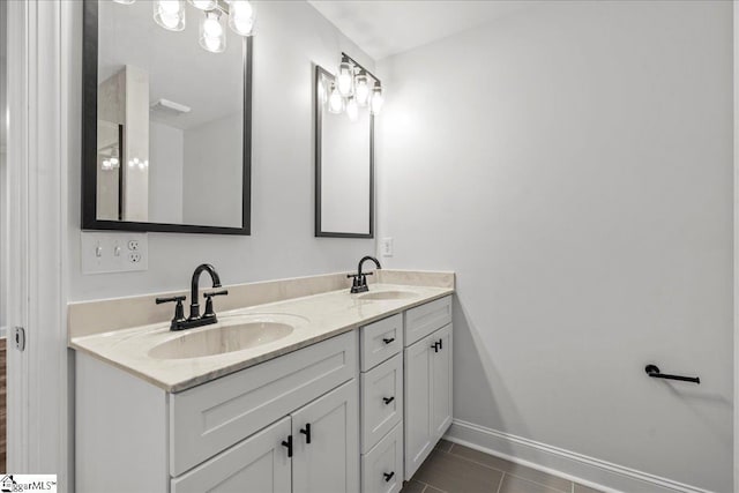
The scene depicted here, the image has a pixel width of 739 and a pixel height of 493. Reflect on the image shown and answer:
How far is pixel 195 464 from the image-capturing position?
68 centimetres

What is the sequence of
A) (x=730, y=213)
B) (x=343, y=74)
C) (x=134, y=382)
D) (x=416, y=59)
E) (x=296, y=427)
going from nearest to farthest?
(x=134, y=382) < (x=296, y=427) < (x=730, y=213) < (x=343, y=74) < (x=416, y=59)

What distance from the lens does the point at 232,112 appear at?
1362mm

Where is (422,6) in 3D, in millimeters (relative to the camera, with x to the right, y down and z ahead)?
(274, -1253, 1752)

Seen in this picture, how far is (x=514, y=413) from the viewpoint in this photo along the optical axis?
1.79m

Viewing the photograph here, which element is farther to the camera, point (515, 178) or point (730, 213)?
point (515, 178)

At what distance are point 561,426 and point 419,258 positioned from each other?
1126 millimetres

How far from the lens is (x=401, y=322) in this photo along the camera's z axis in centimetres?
142

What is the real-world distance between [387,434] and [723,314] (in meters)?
1.43

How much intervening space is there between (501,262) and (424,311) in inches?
21.5

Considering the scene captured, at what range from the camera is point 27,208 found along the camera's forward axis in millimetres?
890

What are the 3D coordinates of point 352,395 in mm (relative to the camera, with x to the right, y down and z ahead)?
(-56, 500, 1126)

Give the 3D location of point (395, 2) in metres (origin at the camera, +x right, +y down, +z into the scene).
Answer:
(0.13, -1.25, 1.72)

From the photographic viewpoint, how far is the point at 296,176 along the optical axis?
1.66 m

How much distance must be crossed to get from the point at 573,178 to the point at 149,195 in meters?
1.81

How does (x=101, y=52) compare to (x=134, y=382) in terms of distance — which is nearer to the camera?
(x=134, y=382)

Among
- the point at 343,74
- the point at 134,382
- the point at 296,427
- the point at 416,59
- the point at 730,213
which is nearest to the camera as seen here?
the point at 134,382

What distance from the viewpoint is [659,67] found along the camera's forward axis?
4.79 feet

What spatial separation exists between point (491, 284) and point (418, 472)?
1021 millimetres

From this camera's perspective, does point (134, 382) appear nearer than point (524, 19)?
Yes

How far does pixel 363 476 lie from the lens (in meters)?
1.17

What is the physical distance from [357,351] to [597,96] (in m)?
1.61

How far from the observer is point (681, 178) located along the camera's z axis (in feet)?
4.64
